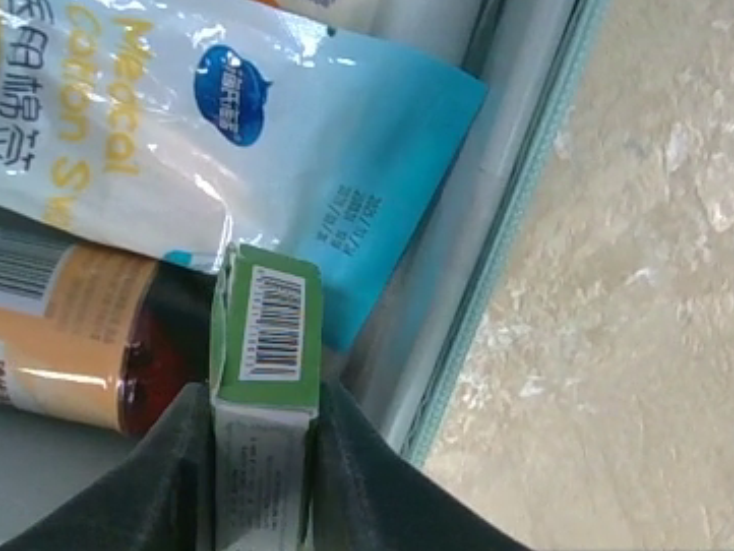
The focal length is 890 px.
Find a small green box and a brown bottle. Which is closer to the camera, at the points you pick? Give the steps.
Small green box: at (265, 366), depth ≈ 12.7 cm
Brown bottle: at (43, 324), depth ≈ 20.1 cm
Compare the depths: 12.7 < 20.1
Closer to the camera: small green box
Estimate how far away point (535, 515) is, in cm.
25.5
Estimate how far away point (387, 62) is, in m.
0.165
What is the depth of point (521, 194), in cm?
14.2
